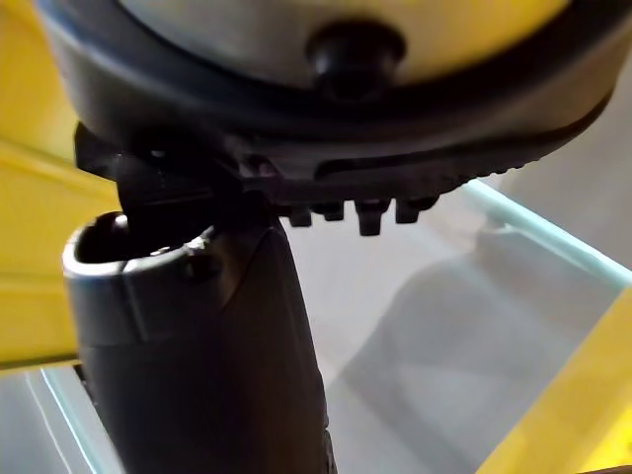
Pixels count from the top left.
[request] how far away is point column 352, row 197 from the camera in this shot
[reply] It's about 7.2 cm away.
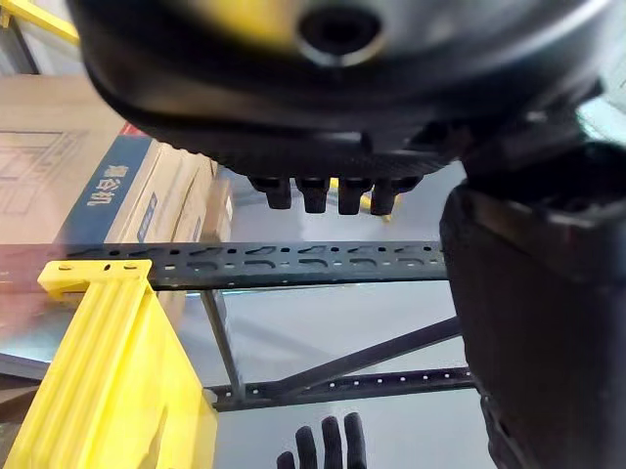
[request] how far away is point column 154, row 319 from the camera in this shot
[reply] It's about 29.4 cm away.
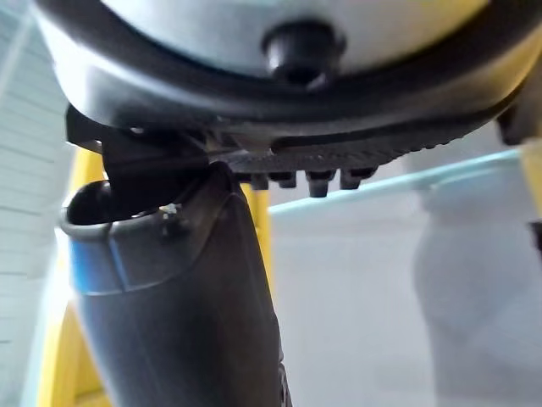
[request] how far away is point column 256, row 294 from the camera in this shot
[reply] It's about 7.5 cm away.
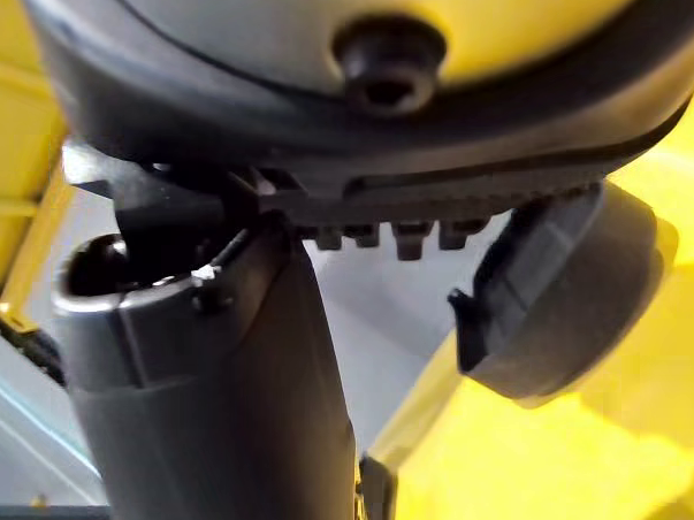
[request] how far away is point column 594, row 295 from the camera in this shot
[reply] It's about 14.0 cm away.
